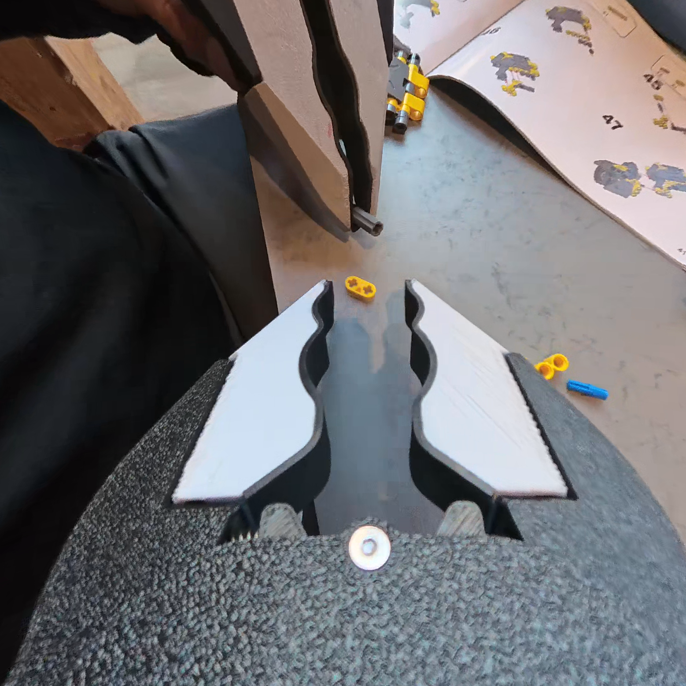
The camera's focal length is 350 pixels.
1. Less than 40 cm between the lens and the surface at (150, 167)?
Yep
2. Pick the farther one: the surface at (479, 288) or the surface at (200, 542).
The surface at (479, 288)
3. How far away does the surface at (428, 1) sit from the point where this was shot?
19.7 cm
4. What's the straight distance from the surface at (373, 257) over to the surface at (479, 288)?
5.5 cm
